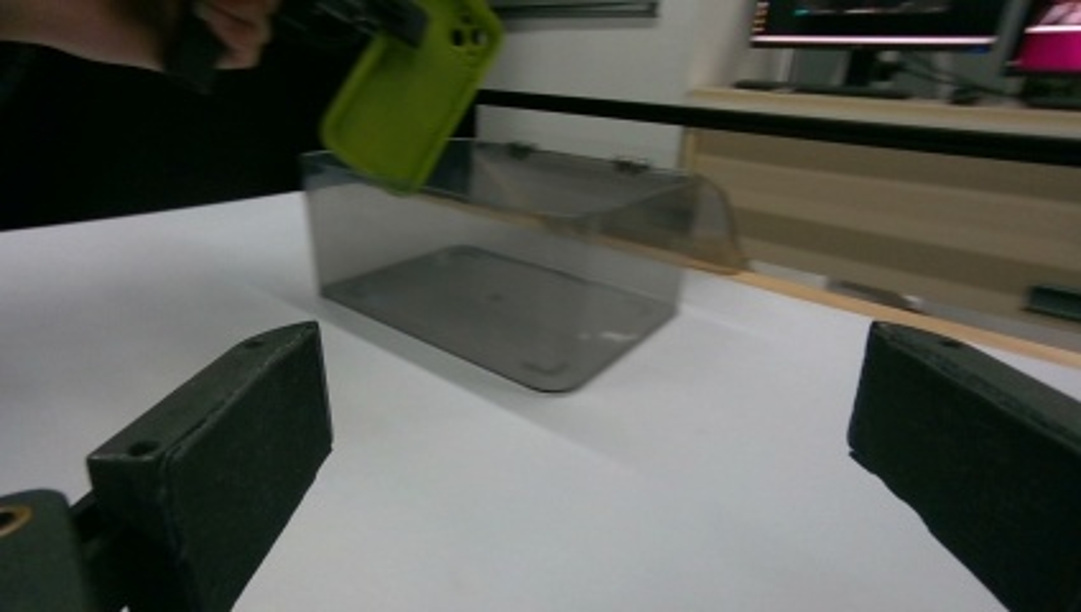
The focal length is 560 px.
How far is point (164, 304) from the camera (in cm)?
37.5
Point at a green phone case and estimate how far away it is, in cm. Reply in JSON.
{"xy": [399, 105], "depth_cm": 37.3}
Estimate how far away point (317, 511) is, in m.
0.211
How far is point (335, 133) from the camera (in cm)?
35.1
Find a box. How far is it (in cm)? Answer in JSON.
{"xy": [516, 263], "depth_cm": 27.6}
